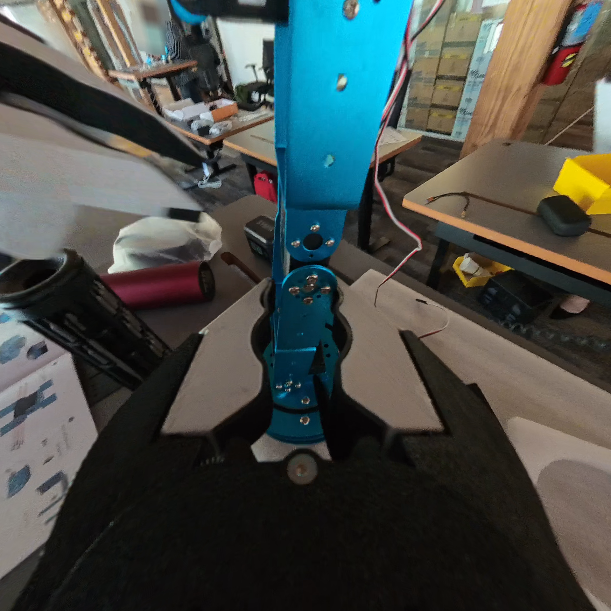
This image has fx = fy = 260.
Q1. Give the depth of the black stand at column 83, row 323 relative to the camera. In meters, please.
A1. about 0.194 meters

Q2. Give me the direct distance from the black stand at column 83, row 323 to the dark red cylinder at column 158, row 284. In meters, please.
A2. about 0.171 meters

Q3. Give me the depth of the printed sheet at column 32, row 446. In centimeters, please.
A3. about 27.6 centimeters

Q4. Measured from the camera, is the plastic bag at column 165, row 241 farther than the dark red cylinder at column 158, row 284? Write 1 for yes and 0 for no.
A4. 1

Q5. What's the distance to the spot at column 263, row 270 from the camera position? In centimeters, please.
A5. about 42.2 centimeters

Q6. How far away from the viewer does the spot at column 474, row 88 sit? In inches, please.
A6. about 114.0 inches

